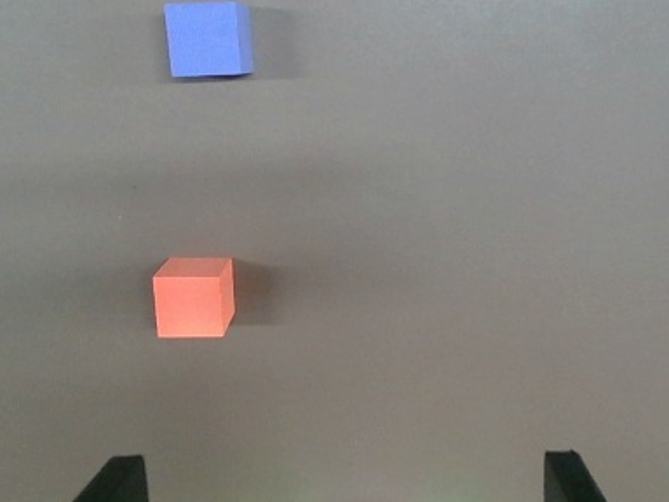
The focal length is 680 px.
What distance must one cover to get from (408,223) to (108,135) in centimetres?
30.1

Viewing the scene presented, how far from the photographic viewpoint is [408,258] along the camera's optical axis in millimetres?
675

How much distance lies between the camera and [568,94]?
0.615 metres

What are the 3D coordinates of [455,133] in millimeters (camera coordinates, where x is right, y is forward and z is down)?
(116, 634, -113)

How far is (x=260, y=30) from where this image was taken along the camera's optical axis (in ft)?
2.031

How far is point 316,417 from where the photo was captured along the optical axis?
0.735m

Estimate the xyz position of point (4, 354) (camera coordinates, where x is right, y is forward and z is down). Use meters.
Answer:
(-0.343, 0.737, 0.107)

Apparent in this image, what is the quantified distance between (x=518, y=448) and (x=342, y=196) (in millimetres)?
338

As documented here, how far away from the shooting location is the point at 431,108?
2.063ft

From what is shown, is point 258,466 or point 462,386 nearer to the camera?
point 462,386

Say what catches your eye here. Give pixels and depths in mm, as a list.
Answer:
- orange block (194, 298): 641 mm

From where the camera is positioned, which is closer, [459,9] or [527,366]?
[459,9]

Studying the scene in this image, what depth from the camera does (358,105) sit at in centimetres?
63.3

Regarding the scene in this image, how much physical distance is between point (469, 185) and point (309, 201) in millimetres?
157

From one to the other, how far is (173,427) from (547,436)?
0.405m

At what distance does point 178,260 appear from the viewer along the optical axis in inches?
26.96

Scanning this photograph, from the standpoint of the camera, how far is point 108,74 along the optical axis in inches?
25.27

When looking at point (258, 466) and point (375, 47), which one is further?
point (258, 466)
